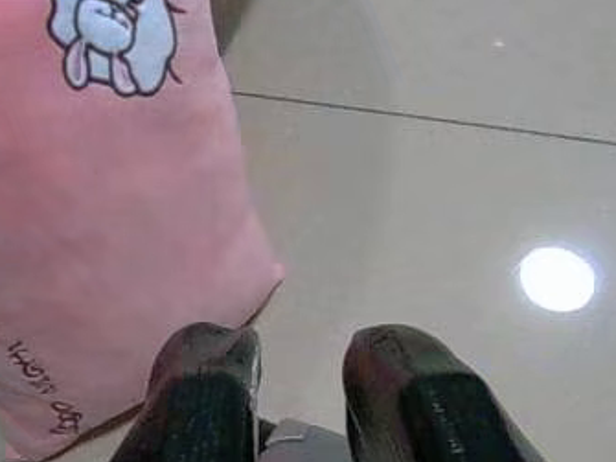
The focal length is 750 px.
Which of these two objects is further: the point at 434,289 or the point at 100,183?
the point at 434,289

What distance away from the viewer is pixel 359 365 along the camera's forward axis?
89 mm

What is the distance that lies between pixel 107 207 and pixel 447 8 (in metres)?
0.563

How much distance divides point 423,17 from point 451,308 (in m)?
0.358

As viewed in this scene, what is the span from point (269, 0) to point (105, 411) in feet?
1.671

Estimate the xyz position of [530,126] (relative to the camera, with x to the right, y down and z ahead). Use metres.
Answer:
(0.222, -0.104, 0.784)

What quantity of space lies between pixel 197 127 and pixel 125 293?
0.115 metres

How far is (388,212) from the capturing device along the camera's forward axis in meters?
0.710

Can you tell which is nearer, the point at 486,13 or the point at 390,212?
the point at 390,212

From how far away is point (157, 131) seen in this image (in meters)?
0.427

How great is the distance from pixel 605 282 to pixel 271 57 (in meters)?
0.401

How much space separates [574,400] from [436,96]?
0.336m

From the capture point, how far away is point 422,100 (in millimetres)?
792

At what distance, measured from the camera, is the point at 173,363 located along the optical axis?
0.265 ft

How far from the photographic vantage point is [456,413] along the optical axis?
7.0cm

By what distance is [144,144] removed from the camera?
424mm

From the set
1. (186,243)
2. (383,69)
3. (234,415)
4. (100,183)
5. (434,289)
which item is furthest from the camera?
(383,69)

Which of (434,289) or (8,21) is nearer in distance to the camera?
(8,21)

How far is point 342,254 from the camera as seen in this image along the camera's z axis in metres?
0.679

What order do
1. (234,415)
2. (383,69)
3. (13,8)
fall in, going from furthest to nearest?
1. (383,69)
2. (13,8)
3. (234,415)

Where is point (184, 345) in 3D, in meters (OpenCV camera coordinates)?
(-0.015, 0.014, 0.087)

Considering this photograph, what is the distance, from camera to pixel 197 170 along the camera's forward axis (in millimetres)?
466

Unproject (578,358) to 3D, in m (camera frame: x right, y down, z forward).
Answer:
(0.228, 0.109, 0.650)
